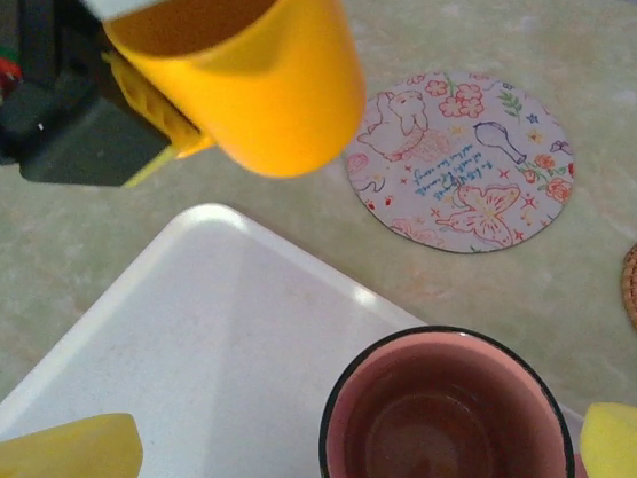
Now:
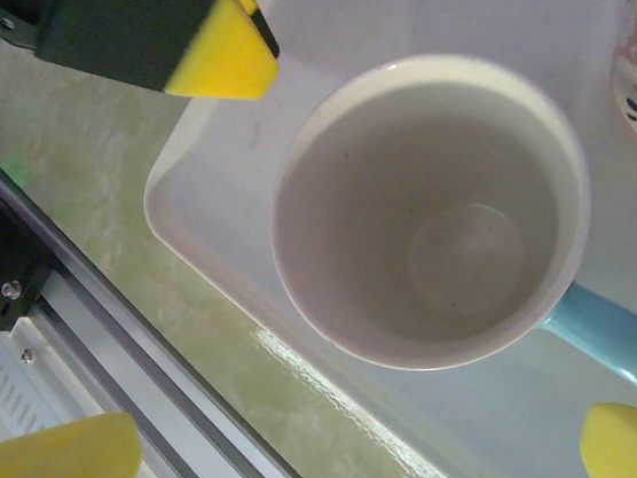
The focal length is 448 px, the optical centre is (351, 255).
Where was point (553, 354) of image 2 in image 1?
out of view
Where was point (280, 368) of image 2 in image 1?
out of view
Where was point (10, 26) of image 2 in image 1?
moved
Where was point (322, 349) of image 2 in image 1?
out of view
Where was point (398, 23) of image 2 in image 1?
[213, 359]
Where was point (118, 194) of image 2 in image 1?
out of view
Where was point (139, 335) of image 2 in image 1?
out of view
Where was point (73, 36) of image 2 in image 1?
moved
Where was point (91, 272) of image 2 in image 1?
out of view
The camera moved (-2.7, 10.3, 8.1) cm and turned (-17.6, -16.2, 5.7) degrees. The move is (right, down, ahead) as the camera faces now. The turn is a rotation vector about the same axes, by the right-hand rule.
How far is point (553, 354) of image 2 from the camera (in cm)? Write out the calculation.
Same point in image 1: out of view, so can't triangulate
Depth ≈ 18.6 cm
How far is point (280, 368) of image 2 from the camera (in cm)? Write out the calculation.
Same point in image 1: out of view, so can't triangulate
Depth ≈ 24.0 cm
